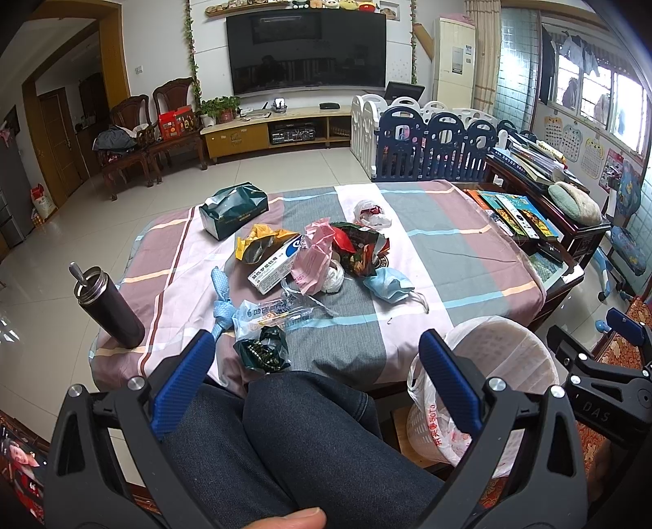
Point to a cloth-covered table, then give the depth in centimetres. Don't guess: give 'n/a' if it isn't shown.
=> (448, 260), 48.5 centimetres
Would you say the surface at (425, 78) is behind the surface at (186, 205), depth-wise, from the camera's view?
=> yes
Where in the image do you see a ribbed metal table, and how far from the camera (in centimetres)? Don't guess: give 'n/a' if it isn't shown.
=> n/a
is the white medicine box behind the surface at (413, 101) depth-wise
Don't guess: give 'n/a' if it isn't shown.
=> no
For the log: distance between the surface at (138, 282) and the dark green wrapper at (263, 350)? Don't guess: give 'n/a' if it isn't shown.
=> 37.9 centimetres
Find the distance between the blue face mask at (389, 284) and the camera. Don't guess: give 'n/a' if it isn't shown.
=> 39.5 centimetres
